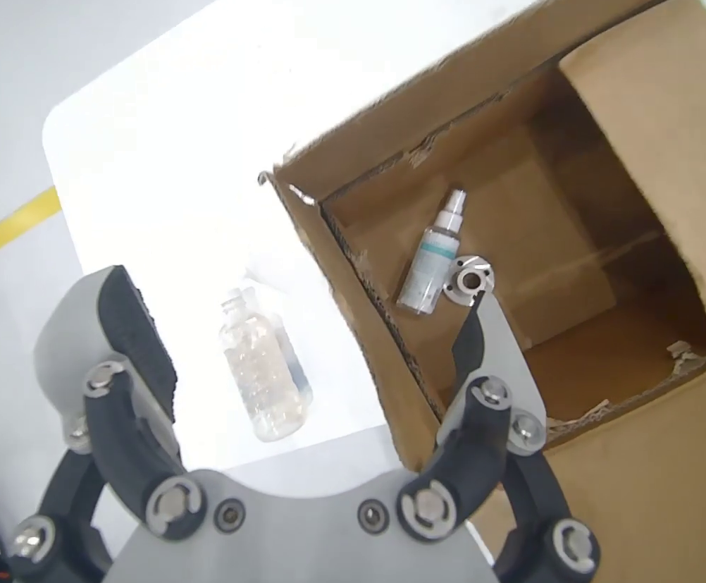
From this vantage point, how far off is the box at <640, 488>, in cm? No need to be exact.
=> That's 22 centimeters.
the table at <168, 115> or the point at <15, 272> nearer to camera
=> The table at <168, 115>, it seems.
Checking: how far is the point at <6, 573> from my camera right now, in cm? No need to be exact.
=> I'd say 116 centimeters.
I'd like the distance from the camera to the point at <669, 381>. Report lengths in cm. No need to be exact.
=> Roughly 24 centimeters.
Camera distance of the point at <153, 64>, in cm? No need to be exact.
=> Estimated at 39 centimeters.
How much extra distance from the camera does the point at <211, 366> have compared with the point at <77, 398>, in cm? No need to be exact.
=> by 34 centimeters
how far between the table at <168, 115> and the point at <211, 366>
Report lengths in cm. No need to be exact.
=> Somewhere around 33 centimeters.
